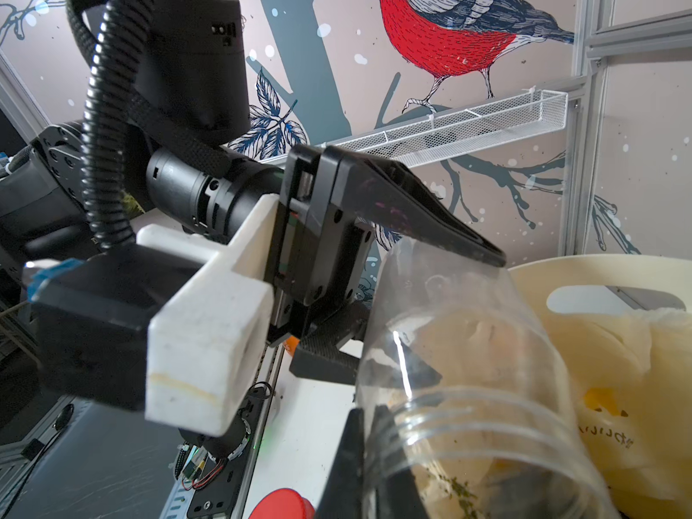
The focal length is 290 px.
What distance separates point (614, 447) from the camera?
265 millimetres

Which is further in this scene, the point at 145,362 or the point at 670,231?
the point at 670,231

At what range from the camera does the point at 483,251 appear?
120 mm

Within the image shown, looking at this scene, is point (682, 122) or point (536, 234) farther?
point (536, 234)

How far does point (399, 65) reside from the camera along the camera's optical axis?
0.54 metres

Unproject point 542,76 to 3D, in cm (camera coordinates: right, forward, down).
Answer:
(37.8, 52.8, -32.7)

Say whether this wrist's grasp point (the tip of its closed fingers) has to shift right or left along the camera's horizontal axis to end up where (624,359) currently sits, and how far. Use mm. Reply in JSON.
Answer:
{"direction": "right", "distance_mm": 225}

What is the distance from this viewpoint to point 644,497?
0.883 ft

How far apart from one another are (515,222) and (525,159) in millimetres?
137

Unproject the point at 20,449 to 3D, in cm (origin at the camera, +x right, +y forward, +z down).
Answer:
(-67.1, 66.2, 36.7)

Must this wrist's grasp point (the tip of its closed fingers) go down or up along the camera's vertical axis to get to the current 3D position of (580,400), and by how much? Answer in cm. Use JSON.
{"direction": "down", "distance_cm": 8.2}

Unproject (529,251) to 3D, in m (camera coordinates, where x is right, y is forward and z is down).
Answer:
(0.463, 0.698, -0.020)

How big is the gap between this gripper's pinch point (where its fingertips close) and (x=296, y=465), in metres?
0.46

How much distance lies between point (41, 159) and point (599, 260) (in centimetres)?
42.0

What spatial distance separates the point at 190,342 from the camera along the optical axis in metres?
0.07

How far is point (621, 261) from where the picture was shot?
0.21 m

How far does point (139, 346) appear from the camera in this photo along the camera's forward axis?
6.9 centimetres

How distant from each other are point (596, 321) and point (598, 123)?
0.50 m

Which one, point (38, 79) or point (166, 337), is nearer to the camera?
point (166, 337)

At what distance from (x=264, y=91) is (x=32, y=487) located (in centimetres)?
81.6

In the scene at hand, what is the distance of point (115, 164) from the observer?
93mm

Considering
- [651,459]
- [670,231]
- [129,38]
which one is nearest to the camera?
[129,38]

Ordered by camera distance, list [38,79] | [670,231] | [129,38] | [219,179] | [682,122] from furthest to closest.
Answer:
[38,79] > [670,231] > [682,122] > [219,179] > [129,38]

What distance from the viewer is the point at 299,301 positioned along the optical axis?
15.0cm

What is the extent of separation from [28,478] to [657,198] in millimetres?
1242

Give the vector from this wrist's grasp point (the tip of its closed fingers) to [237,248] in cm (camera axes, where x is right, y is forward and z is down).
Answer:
(-4.3, 0.3, -5.3)

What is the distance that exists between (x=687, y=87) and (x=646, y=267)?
388 millimetres
